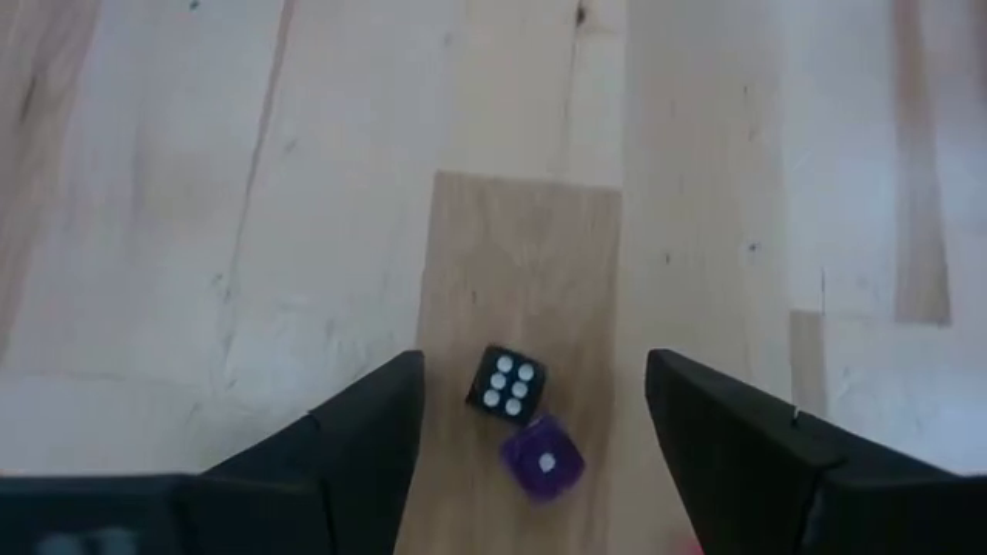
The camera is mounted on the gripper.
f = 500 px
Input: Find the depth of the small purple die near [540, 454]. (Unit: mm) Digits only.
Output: 98
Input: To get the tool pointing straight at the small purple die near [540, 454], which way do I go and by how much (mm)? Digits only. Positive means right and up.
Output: [-1, -10]
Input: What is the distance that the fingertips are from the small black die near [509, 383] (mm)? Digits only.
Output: 12
